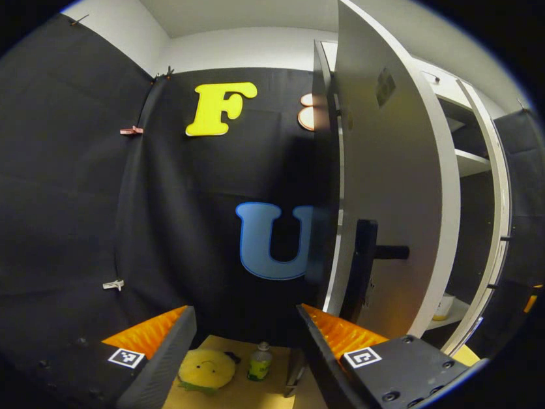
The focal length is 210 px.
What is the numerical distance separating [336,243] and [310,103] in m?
0.72

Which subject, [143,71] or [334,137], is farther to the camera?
[143,71]

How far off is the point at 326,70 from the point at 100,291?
100.3 centimetres

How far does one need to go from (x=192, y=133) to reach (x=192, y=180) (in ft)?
0.74

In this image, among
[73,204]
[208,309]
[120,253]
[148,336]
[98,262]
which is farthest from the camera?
[208,309]

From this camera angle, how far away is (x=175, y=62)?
2.627ft

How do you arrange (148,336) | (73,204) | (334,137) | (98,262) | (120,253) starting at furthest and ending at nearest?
(120,253) > (98,262) > (73,204) > (334,137) > (148,336)

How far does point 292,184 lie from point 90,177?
2.390 feet

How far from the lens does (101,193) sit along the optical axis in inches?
21.54

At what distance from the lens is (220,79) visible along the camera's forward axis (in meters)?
0.79

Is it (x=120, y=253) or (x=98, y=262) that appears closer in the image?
(x=98, y=262)

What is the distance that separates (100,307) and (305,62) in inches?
59.19

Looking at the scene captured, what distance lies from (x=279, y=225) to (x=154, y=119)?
2.423 ft

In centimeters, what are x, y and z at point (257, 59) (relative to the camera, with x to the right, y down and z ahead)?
(-3.9, -82.4, 80.7)

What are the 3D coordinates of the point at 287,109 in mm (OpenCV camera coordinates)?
(73, -446, 789)

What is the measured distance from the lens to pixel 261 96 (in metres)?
0.79

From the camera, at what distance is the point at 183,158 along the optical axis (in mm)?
742

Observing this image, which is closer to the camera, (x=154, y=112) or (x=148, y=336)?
(x=148, y=336)

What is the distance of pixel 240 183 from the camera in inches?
29.80

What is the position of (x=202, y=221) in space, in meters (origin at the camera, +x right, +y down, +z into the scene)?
(-0.257, 0.071, 0.732)

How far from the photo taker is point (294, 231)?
0.75 m

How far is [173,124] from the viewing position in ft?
2.46

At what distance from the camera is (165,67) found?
2.587 feet
